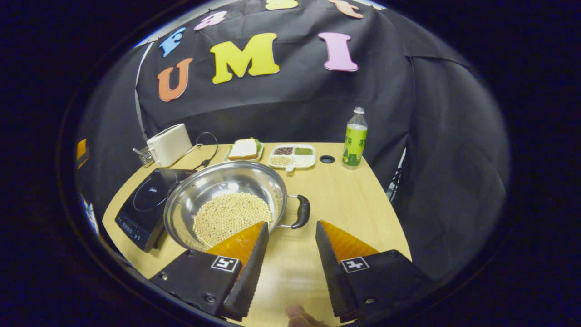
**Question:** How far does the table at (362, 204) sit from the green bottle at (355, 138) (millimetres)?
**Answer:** 203 millimeters

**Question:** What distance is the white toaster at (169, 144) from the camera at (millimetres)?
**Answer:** 498 millimeters

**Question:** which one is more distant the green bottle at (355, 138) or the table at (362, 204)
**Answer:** the green bottle

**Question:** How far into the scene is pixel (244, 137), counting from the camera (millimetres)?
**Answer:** 743 millimeters

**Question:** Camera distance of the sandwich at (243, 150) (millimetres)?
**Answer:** 533 millimeters

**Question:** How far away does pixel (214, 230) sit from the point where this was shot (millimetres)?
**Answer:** 252 millimeters

